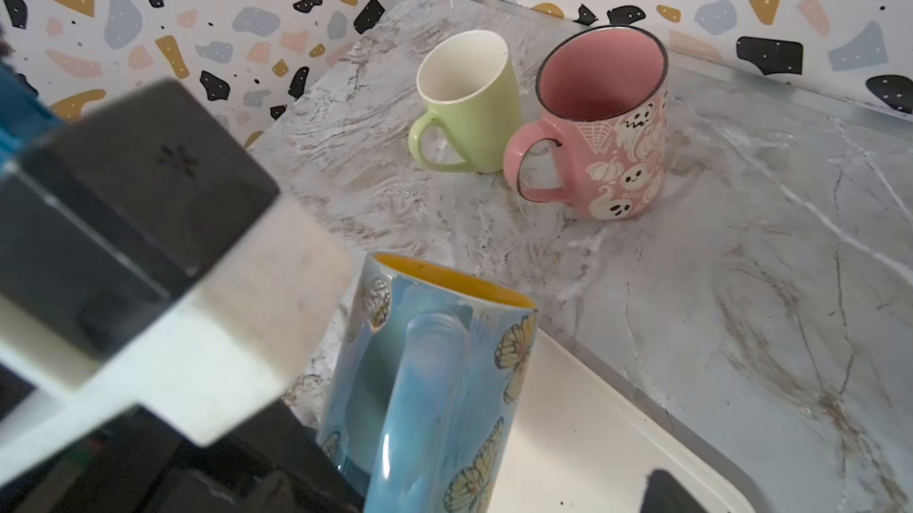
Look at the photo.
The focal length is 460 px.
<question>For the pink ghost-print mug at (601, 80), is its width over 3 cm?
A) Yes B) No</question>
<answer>A) Yes</answer>
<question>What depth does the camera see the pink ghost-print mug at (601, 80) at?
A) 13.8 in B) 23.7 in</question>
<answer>A) 13.8 in</answer>
